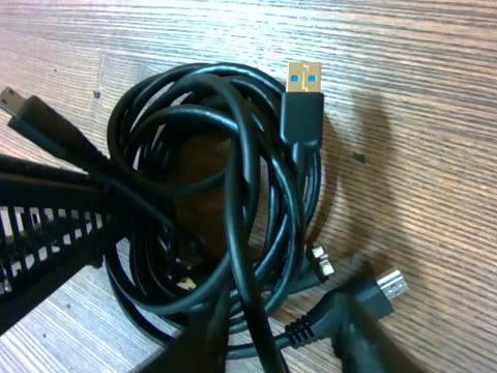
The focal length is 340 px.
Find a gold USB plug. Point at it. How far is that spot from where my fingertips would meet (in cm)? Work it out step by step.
Where the fingertips would meet: pixel (284, 308), depth ≈ 9.5 cm
Gold USB plug: pixel (303, 72), depth ≈ 11.1 cm
Ahead = object depth - fingertip depth = 11.1 - 9.5 = 1.6 cm
Right of the fingertips ≈ 0.6 cm
Down from the fingertips ≈ -7.2 cm
Distance = sqrt(ahead^2 + right^2 + down^2) = sqrt(1.6^2 + 0.6^2 + (-7.2)^2) = 7.4 cm
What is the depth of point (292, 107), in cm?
11.0
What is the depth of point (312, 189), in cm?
13.8
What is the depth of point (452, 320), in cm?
12.7
